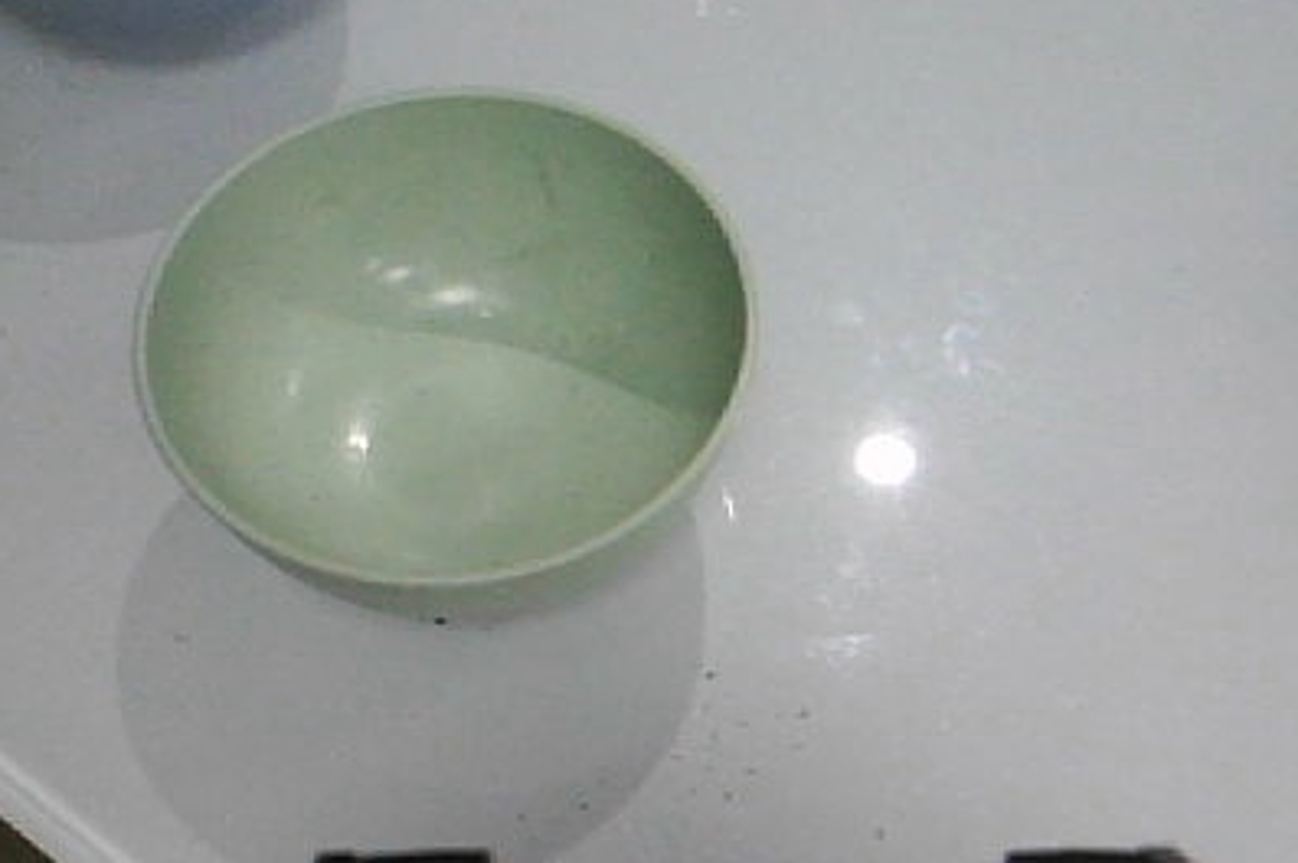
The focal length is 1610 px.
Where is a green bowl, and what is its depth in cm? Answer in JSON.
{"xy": [443, 348], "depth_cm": 40.5}
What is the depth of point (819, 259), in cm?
43.6
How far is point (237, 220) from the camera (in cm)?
36.7
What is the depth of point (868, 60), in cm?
47.3
